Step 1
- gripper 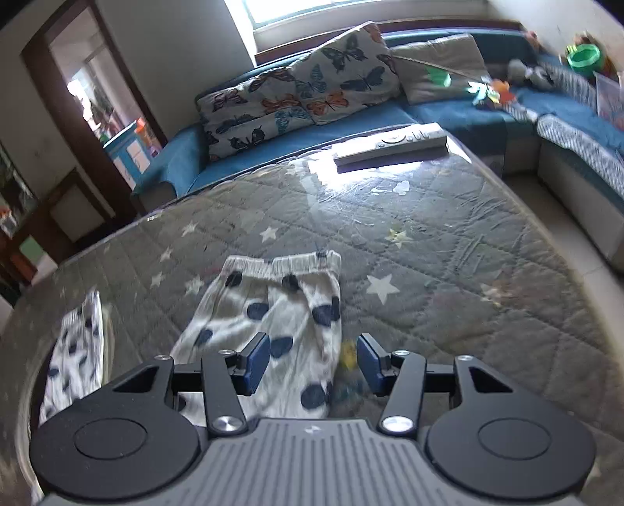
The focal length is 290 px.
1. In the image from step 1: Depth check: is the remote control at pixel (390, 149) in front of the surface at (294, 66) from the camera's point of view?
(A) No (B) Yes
B
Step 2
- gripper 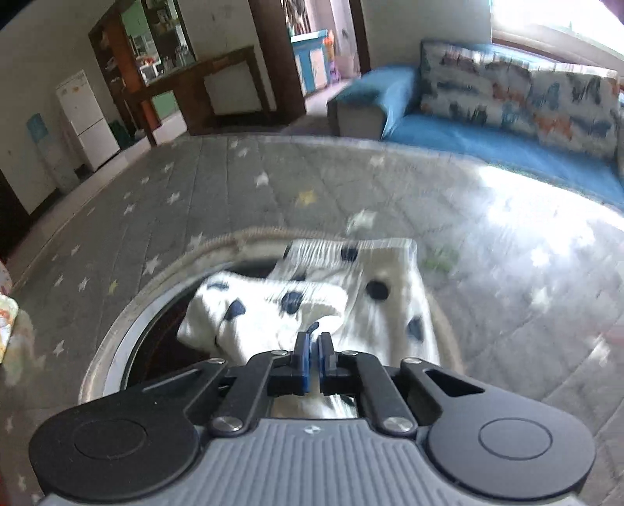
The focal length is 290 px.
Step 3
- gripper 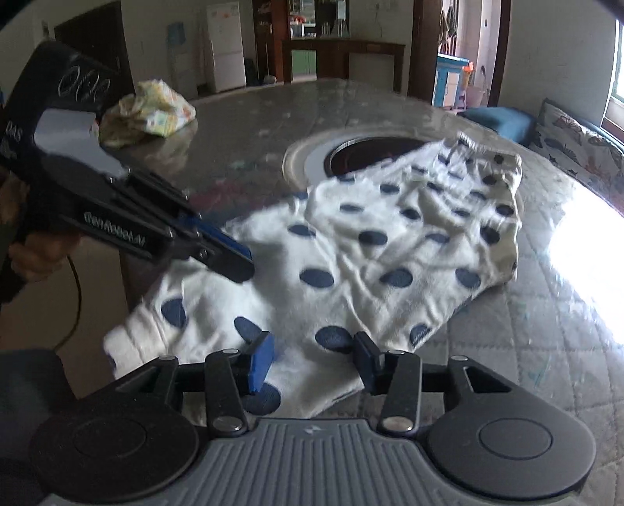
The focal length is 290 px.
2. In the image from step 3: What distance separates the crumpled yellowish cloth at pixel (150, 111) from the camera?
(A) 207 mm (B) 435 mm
B
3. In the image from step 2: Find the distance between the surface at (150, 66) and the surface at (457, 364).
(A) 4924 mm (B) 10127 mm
A
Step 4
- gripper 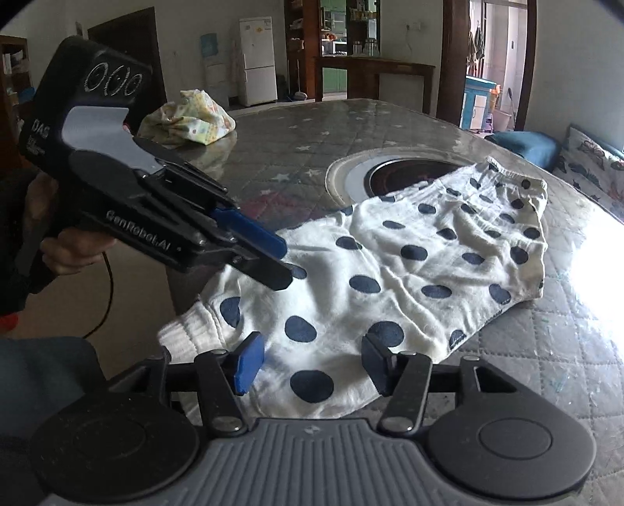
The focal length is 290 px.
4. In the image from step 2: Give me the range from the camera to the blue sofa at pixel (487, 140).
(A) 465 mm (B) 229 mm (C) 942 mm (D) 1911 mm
C
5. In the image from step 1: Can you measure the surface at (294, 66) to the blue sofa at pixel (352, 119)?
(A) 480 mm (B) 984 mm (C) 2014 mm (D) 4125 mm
A
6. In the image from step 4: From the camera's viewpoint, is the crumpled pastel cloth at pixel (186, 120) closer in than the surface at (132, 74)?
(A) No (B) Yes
A
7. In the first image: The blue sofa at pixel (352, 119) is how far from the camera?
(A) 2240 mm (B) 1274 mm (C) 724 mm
B
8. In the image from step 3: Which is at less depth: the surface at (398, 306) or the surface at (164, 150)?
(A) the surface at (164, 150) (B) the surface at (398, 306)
B
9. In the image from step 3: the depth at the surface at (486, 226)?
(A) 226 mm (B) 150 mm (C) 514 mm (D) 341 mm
A
